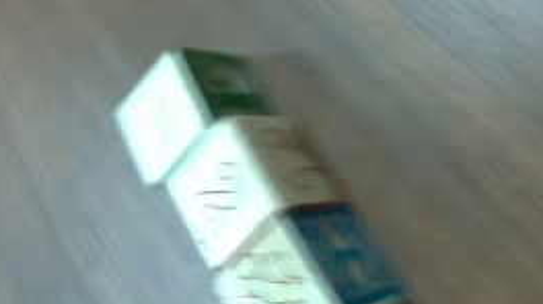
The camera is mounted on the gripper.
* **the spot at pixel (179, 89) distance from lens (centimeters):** 18.6
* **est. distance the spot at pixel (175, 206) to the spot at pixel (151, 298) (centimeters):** 3.6
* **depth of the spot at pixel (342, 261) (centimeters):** 16.6
